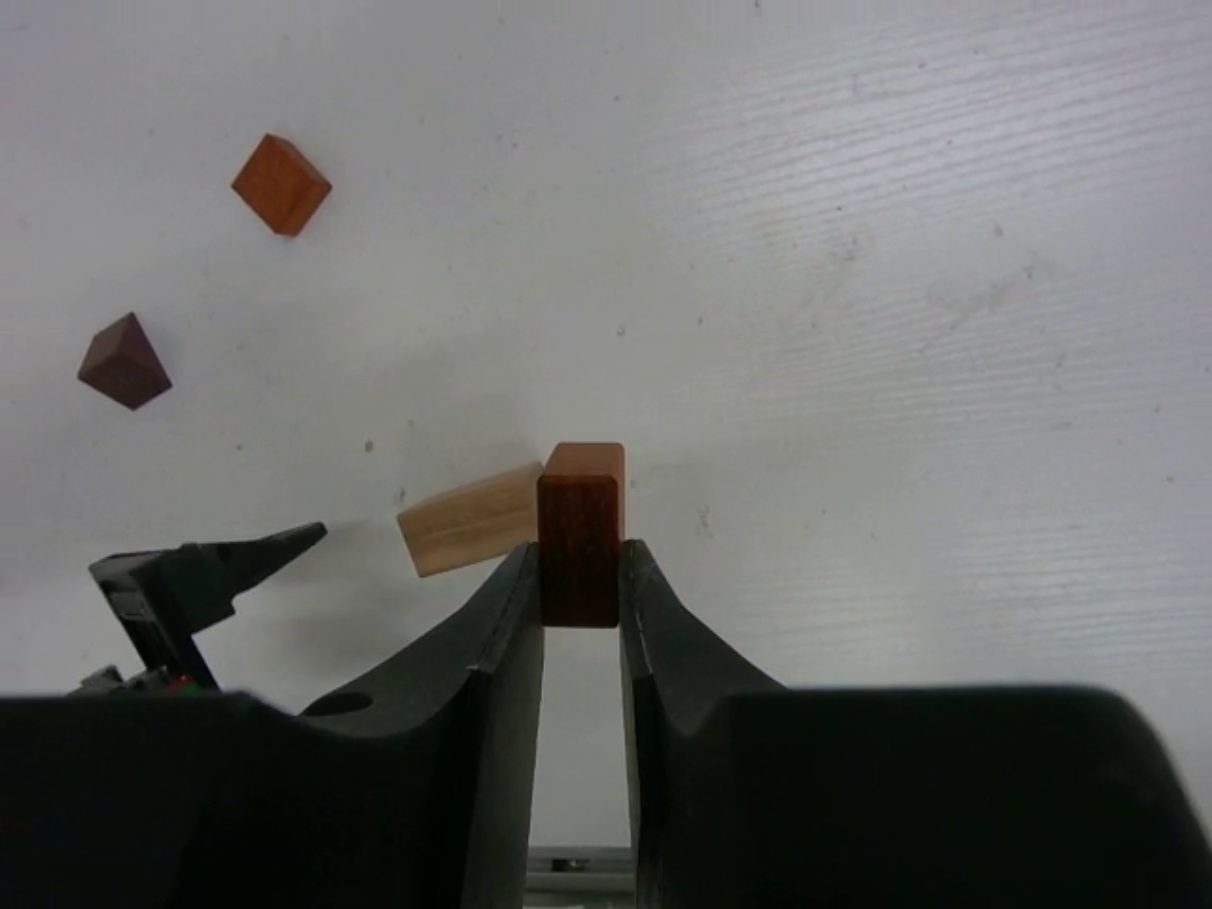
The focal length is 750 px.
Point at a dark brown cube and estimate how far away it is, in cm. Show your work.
Location: (120, 368)
Edge pixels: (99, 334), (141, 405)
Apparent span = sqrt((141 - 99)^2 + (405 - 334)^2) = 82 px
Real span ≈ 3.9 cm
Distance from the camera = focal length * real span / apparent span = 750 * 3.9 / 82 = 35.7 cm
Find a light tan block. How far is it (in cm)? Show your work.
Location: (468, 525)
Edge pixels: (467, 484), (490, 556)
Apparent span = sqrt((490 - 467)^2 + (556 - 484)^2) = 76 px
Real span ≈ 3.1 cm
Distance from the camera = focal length * real span / apparent span = 750 * 3.1 / 76 = 30.6 cm
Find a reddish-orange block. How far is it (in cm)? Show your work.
Location: (582, 481)
Edge pixels: (538, 535), (623, 535)
Apparent span = 623 - 538 = 85 px
Real span ≈ 1.6 cm
Distance from the camera = focal length * real span / apparent span = 750 * 1.6 / 85 = 14.1 cm
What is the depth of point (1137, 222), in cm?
25.8
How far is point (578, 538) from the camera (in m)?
0.138
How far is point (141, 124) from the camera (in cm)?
33.8
